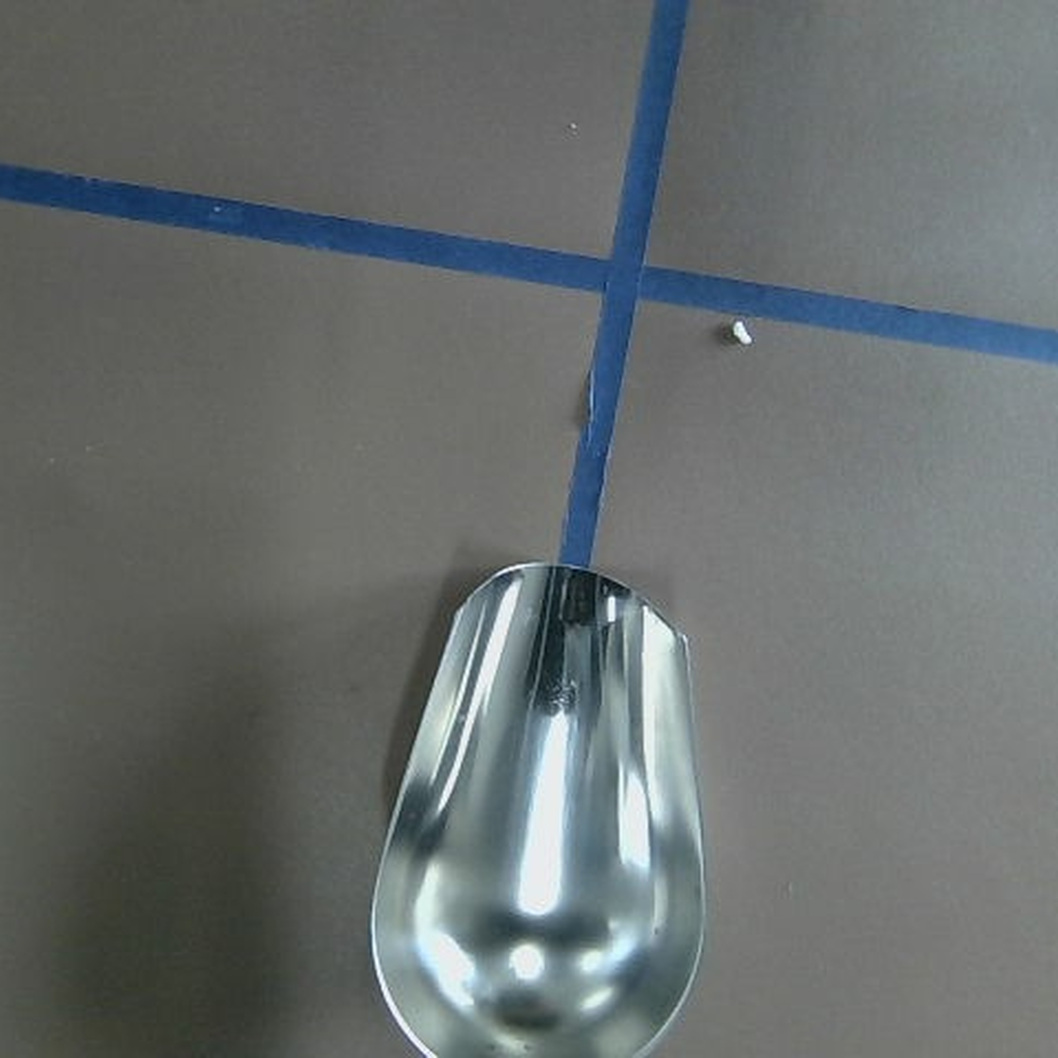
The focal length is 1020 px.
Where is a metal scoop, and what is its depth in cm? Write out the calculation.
Position in the image: (545, 838)
Opposite edges: (393, 810), (699, 810)
Span in the image = 699 - 393 = 306 px
Actual span ≈ 9.4 cm
Depth = focal length × actual span / span in the image = 1020 × 9.4 / 306 = 31.3 cm
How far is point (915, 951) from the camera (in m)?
0.339
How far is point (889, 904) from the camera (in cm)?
33.7
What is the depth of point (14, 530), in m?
0.310
